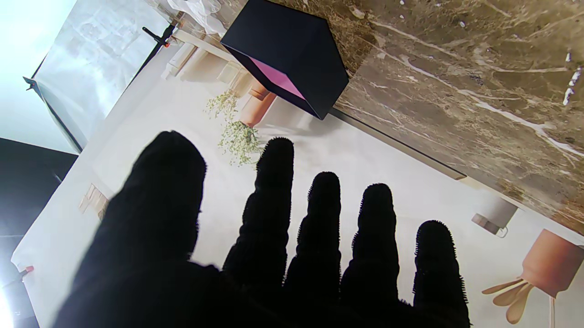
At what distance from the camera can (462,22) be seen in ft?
0.569

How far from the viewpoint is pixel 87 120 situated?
5.824ft

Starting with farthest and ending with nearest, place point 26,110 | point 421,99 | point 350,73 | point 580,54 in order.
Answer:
point 26,110
point 350,73
point 421,99
point 580,54

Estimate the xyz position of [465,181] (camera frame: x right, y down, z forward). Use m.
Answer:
(0.349, 0.027, 0.510)

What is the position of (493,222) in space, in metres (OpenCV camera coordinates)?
(0.386, 0.106, 0.482)

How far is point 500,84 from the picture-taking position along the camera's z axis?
0.203 meters

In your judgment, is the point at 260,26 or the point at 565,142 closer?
the point at 565,142

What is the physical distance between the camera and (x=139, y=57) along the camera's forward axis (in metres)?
1.604

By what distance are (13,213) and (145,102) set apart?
2626 millimetres

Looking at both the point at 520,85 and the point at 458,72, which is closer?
the point at 520,85

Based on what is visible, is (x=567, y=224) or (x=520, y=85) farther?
(x=567, y=224)

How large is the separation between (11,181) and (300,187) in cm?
332.6

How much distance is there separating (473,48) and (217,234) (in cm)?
70.8

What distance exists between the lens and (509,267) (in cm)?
45.5

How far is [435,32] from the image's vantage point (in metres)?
0.196

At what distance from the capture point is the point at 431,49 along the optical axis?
0.216 meters

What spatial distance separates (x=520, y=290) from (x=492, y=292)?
0.043 meters

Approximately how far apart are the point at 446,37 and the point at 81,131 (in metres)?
2.372

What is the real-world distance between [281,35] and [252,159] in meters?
0.484

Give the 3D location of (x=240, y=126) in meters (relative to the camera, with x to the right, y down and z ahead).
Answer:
(-0.170, -0.129, 0.776)

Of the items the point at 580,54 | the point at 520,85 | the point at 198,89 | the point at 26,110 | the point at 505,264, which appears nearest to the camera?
the point at 580,54

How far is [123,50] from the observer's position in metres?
1.667

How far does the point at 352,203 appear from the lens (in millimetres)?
599
